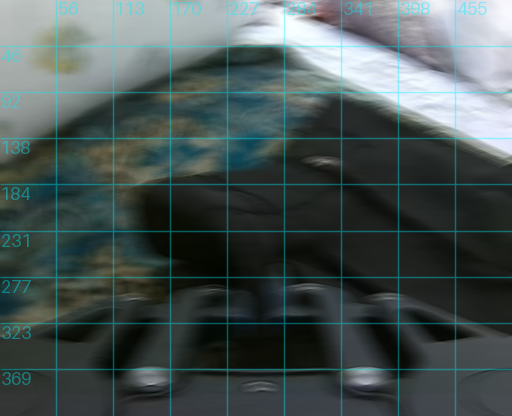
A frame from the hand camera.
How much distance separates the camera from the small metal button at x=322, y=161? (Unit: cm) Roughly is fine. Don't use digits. Twenty-eight centimetres.
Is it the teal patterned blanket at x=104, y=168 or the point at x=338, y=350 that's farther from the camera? The teal patterned blanket at x=104, y=168.
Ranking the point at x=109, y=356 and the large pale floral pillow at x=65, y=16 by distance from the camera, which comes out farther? The large pale floral pillow at x=65, y=16.
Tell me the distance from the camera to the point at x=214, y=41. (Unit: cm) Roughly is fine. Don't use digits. Forty-one centimetres.
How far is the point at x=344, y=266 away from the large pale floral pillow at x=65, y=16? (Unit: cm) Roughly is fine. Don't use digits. Twenty-six centimetres.
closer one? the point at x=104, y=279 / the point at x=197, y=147 The point at x=104, y=279.
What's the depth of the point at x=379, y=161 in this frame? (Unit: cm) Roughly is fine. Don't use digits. Twenty-nine centimetres.
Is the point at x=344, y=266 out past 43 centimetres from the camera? No.
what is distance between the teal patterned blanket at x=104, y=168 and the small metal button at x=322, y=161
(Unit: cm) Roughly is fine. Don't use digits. Sixteen centimetres.
